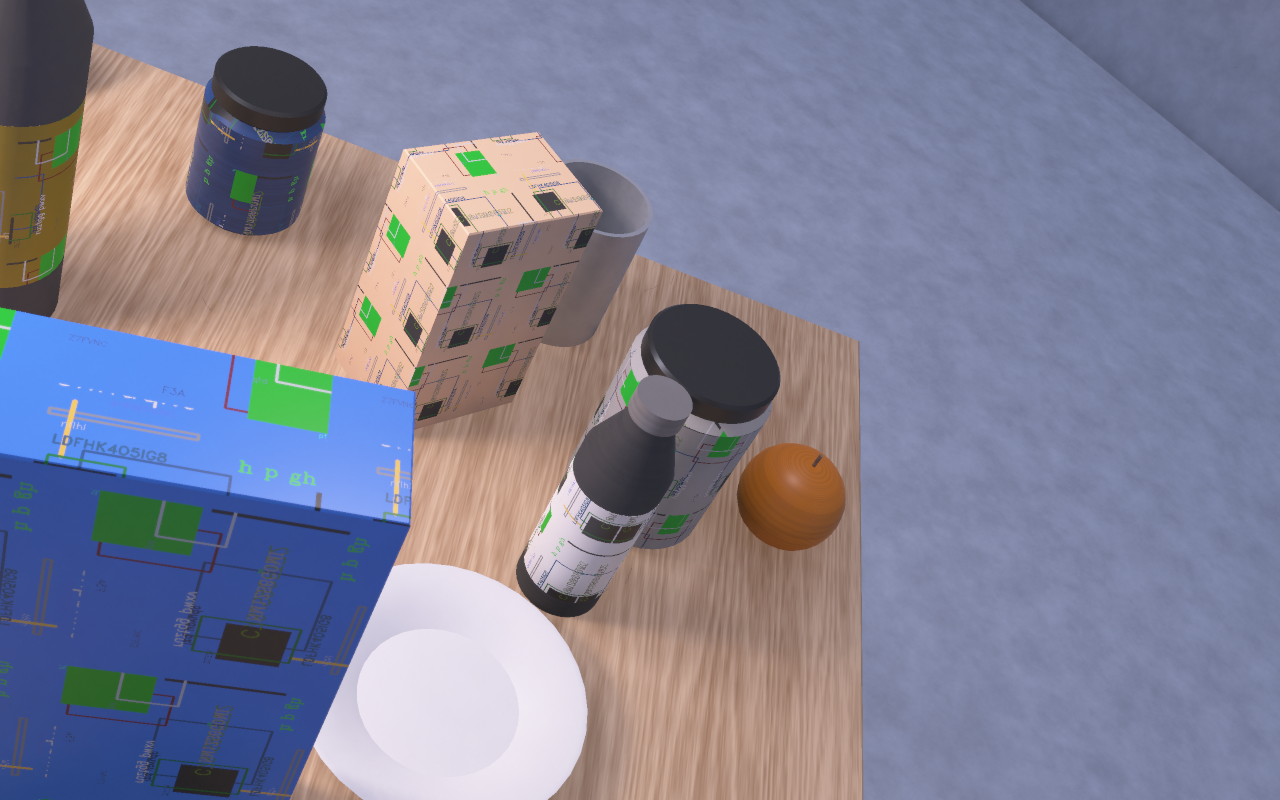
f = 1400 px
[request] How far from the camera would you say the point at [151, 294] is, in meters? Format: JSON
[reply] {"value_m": 0.835}
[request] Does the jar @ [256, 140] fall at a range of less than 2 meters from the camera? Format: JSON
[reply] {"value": true}
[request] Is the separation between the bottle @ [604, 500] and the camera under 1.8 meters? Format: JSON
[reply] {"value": true}
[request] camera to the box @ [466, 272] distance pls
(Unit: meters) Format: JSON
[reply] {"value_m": 0.746}
